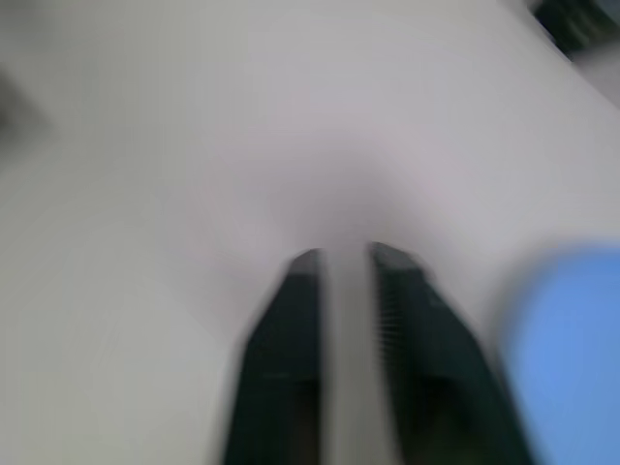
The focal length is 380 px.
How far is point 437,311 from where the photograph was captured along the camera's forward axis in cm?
6.8

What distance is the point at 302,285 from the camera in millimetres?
75

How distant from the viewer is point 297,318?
0.068 metres

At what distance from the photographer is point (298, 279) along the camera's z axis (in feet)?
0.253

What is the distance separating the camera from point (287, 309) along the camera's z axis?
2.76 inches

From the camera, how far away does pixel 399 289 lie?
0.072 metres
